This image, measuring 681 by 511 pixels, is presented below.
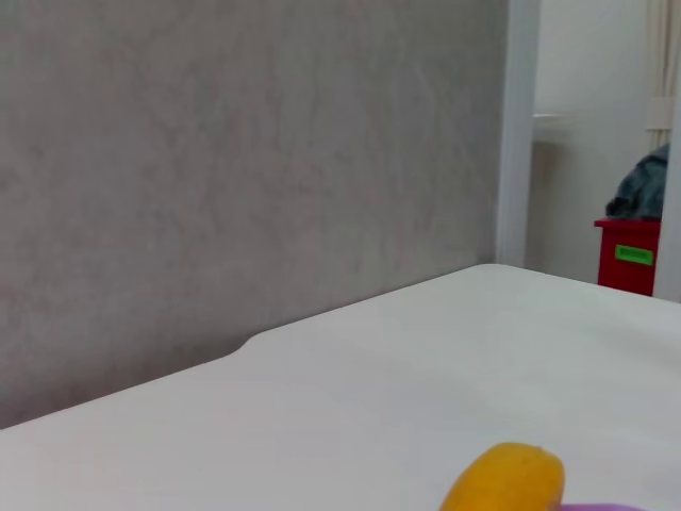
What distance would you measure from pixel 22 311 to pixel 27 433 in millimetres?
87

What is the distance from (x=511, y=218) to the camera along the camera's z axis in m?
0.852

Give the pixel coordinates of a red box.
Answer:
(633, 254)

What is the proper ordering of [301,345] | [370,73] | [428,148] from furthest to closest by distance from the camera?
1. [428,148]
2. [370,73]
3. [301,345]

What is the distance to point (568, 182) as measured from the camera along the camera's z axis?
1.771m

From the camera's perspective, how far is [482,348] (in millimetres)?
573

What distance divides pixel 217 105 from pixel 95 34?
0.110m

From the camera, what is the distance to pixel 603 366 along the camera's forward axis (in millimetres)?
532

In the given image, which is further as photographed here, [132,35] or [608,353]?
[608,353]

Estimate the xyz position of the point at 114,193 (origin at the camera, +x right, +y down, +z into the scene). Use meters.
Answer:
(-0.168, -0.050, 0.500)

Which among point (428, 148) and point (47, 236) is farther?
point (428, 148)

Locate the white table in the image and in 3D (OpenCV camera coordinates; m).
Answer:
(351, 394), at (0.014, 0.104, 0.496)

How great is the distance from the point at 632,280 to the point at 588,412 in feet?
3.379

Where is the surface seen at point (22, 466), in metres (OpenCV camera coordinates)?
(-0.196, 0.131, 0.413)

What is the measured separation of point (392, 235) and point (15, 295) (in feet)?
1.276

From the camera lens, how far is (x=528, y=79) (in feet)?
2.635

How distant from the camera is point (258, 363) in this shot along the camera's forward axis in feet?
1.823

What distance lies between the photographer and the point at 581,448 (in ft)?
1.365

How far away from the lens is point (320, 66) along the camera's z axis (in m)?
0.601
